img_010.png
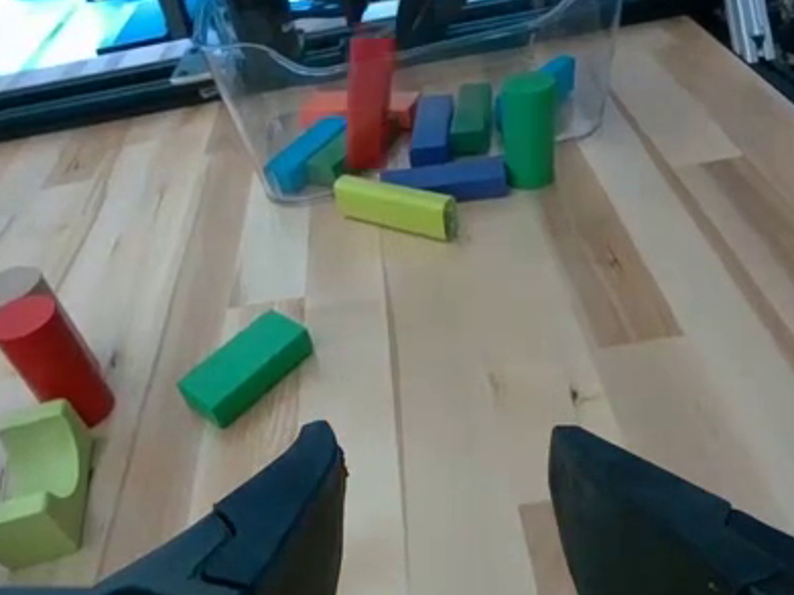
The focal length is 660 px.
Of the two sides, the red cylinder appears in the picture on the left.
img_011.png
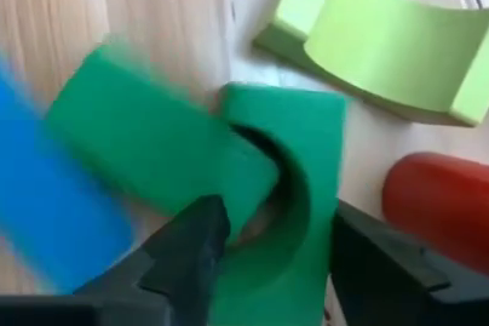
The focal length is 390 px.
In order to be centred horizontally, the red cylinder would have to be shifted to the left.
